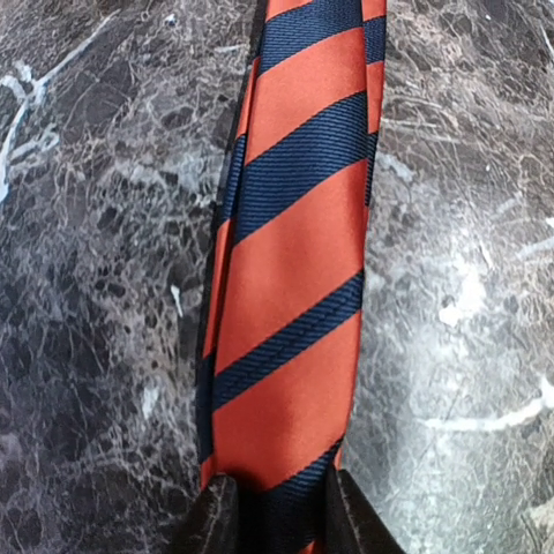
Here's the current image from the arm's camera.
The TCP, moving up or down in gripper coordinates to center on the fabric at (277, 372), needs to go 2.8 centimeters up.
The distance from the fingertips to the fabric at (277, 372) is 3.1 centimeters.
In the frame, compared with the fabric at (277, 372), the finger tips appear lower.
